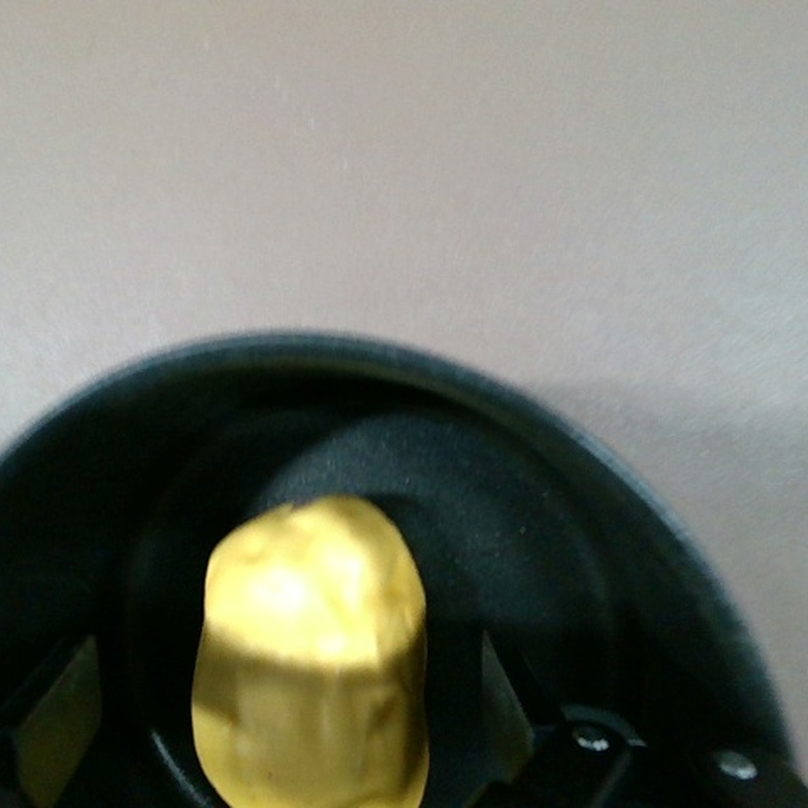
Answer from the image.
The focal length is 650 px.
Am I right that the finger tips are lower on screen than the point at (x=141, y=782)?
No.
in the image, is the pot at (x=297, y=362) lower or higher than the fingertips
Higher.
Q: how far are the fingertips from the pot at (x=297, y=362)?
~7.1 centimeters.
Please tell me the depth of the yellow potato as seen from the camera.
~15.4 centimeters.
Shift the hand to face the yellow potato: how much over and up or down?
Right by 0.6 centimeters, up by 0.5 centimeters.
